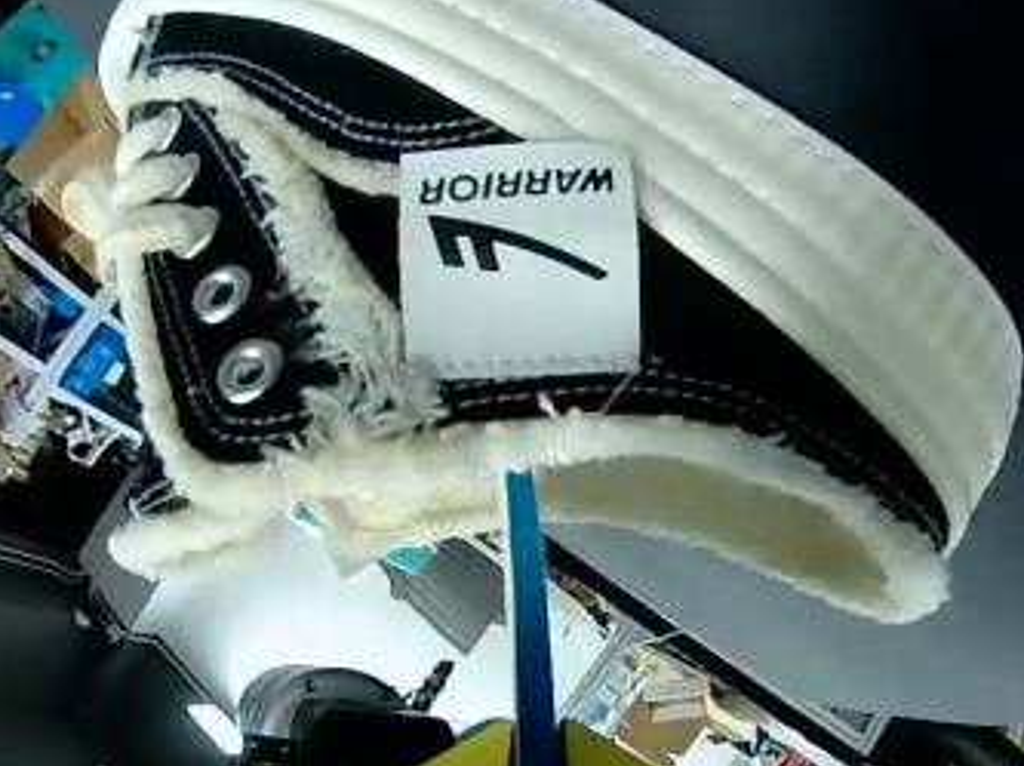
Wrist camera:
Q: If a spotlight crossed the photo starting at the right edge, would it light the black canvas shoe after or before lighting the centre?
A: before
Q: If the black canvas shoe were pushed directly toward the centre of the photo, which way would it move in the image, right or left?
A: left
